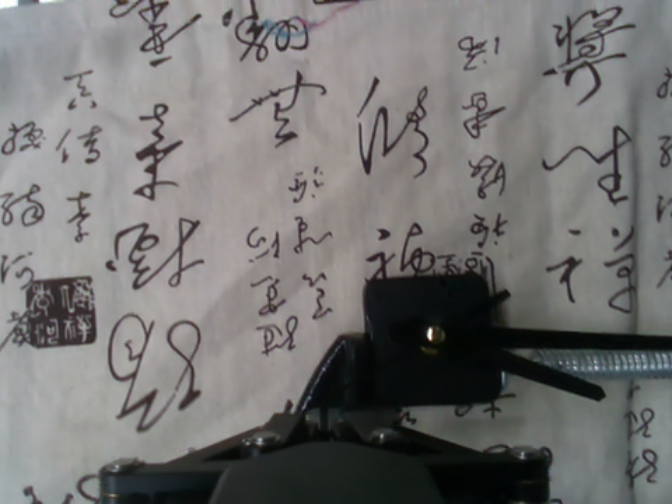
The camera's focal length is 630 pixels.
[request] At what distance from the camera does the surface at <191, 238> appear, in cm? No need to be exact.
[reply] Approximately 29 centimetres.
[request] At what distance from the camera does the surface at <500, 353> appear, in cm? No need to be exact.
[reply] Approximately 27 centimetres.
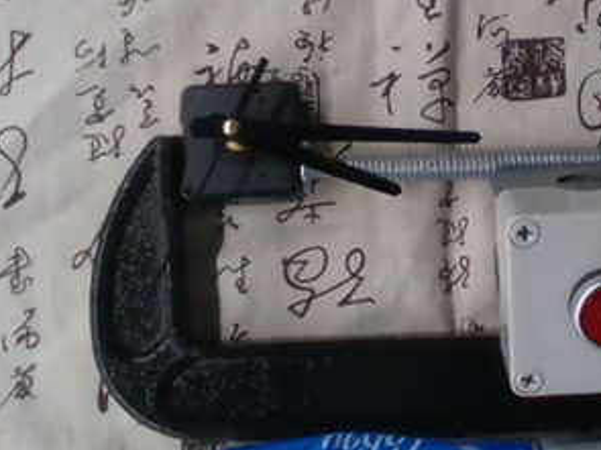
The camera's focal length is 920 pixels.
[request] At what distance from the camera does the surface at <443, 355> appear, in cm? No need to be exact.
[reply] Approximately 36 centimetres.
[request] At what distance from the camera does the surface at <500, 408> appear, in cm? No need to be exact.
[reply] Approximately 36 centimetres.
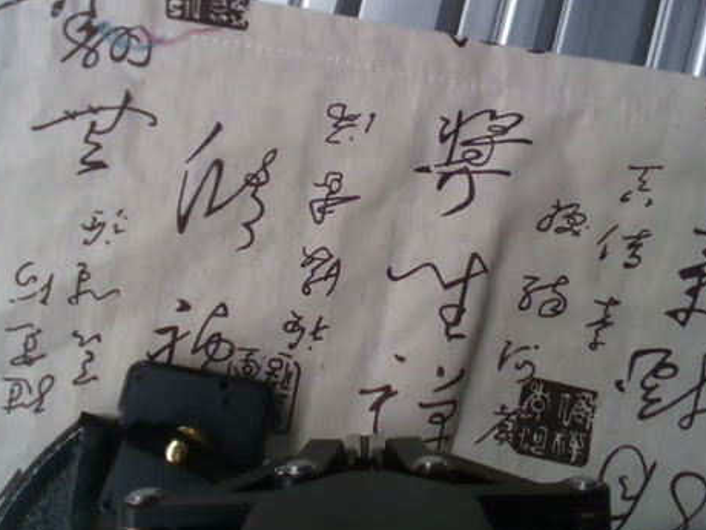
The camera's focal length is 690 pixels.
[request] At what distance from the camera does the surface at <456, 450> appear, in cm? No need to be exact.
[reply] Approximately 27 centimetres.
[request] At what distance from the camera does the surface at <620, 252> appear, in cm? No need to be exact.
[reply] Approximately 27 centimetres.
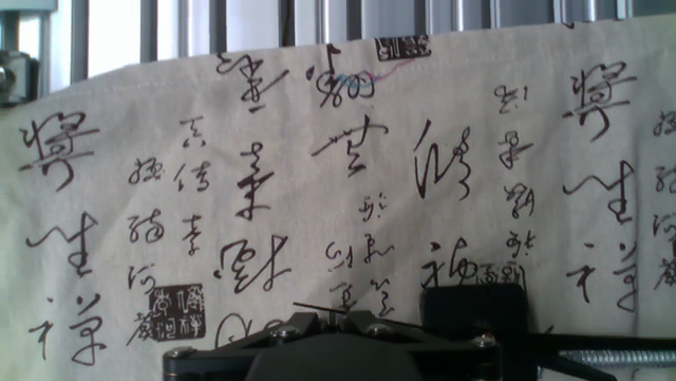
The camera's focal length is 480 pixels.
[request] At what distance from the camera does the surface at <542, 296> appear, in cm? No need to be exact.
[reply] Approximately 24 centimetres.
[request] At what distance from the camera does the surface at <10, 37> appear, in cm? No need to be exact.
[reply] Approximately 26 centimetres.
